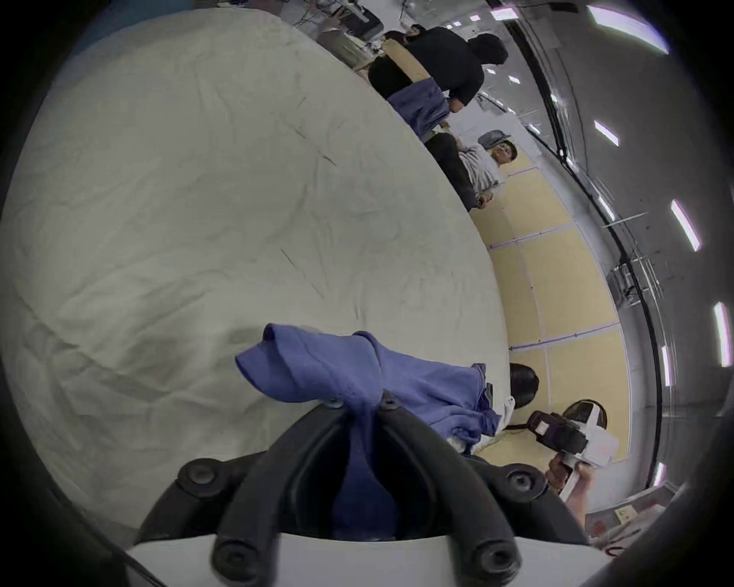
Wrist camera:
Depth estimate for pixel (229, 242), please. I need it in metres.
0.159 metres or so.

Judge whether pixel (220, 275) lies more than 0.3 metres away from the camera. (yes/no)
No.

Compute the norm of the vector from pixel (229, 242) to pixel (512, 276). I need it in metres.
Close to 2.030 metres.

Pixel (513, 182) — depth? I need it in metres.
That's 1.944 metres.

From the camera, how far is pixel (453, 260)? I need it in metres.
It's 0.603 metres away.

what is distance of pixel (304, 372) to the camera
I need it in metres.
Roughly 0.107 metres.

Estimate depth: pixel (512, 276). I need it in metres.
About 1.633 metres.

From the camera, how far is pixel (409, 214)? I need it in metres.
0.445 metres or so.

